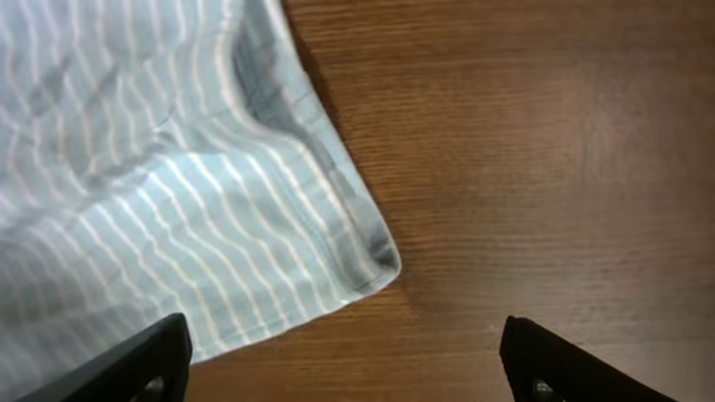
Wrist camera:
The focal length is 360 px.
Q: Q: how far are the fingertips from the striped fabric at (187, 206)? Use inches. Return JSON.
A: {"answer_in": 4.0}
